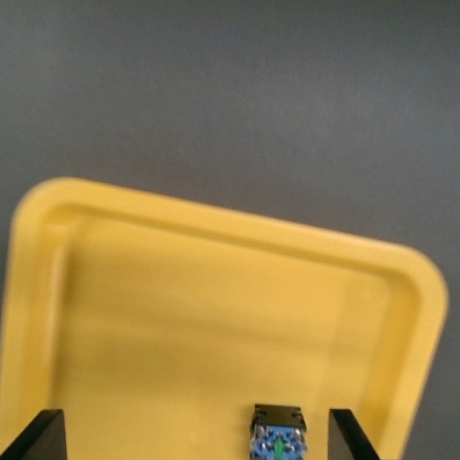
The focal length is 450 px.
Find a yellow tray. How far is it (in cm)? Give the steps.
Pixel: (161, 314)
Opposite edges: (0, 349), (409, 429)
Span in pixels = √((409 − 0)² + (429 − 349)²) = 417 px
Physical span ≈ 26.7 cm
Distance = focal length × physical span / span in pixels = 450 × 26.7 / 417 = 28.8 cm
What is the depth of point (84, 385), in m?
0.32
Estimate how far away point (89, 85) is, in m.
0.28
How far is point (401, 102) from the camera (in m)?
0.27
